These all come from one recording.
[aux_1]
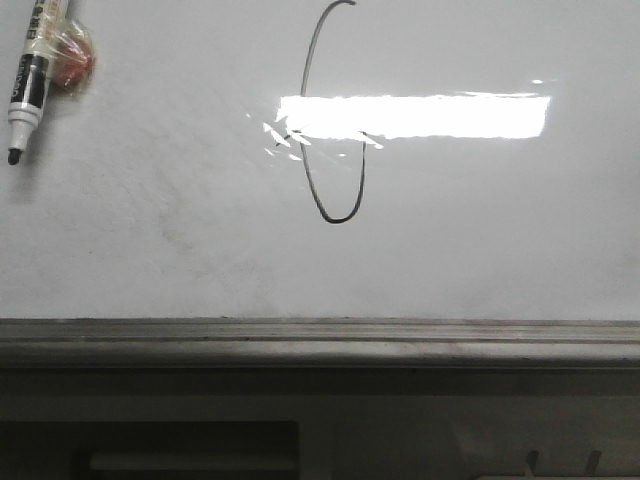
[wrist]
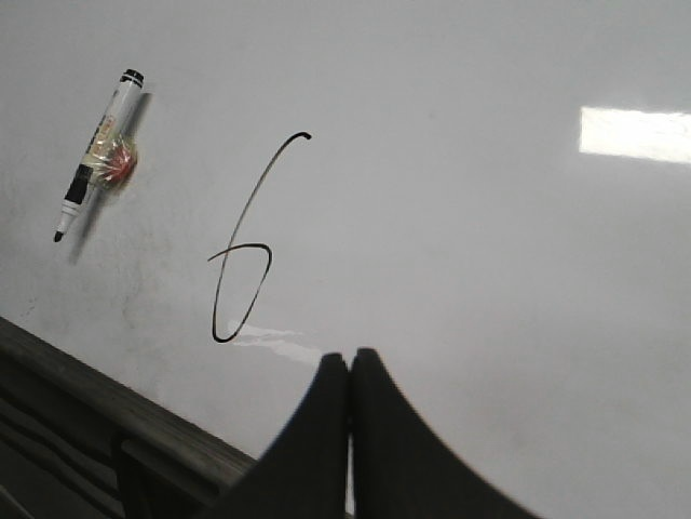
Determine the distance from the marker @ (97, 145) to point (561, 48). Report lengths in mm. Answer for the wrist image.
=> 321 millimeters
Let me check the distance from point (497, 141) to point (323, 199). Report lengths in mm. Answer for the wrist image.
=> 104 millimeters
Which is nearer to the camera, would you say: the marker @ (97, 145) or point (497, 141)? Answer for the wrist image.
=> point (497, 141)
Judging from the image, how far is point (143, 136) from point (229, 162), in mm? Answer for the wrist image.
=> 100 millimeters
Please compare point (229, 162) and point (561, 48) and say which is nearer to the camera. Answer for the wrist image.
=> point (561, 48)
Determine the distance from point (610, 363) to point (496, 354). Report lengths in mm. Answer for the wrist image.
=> 46 millimeters
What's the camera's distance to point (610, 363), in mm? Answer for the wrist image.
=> 220 millimeters
